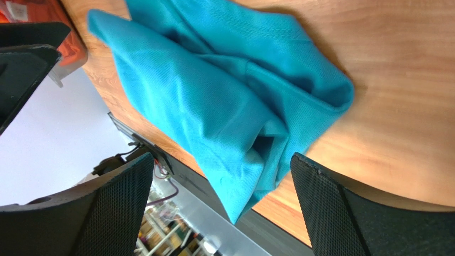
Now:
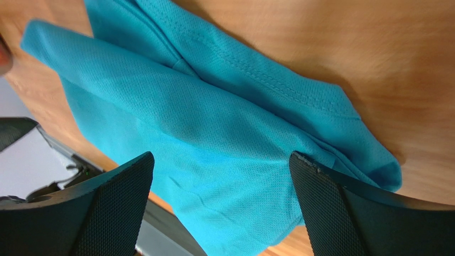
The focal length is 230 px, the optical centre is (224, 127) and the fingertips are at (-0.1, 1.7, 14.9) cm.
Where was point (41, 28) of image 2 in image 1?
[96, 16]
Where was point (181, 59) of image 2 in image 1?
[181, 22]
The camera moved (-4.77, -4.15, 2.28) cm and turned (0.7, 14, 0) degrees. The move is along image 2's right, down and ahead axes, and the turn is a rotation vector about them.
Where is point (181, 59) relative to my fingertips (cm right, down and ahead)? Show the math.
In image 1: (181, 22)
Lens distortion: small
With the camera's turn undone = (181, 22) rotated by (-0.7, -14, 0) degrees = (119, 17)
Parallax in x = 119 - 181 = -62 px
Pixels from centre = 119 - 224 = -105 px
Depth = (focal length * move right - pixels from centre * move ahead) / parallax = (230 * (-4.77) - (-105) * 2.28) / (-62) = (-1097.1 - (-239.4)) / (-62) = -857.7 / (-62) = 13.8 cm
Right of the camera = (x - centre x) * depth / focal length = (181 - 224) * 13.8 / 230 = -2.6 cm
Down from the camera = (y - centre y) * depth / focal length = (59 - 127) * 13.8 / 230 = -4.1 cm
Offset = (right, down, depth) - fingertips = (-2.6, -4.1, 13.8) - (-0.1, 1.7, 14.9) = (-2.5, -5.8, -1.1) cm
If I closed now, would that point be between the fingertips? no
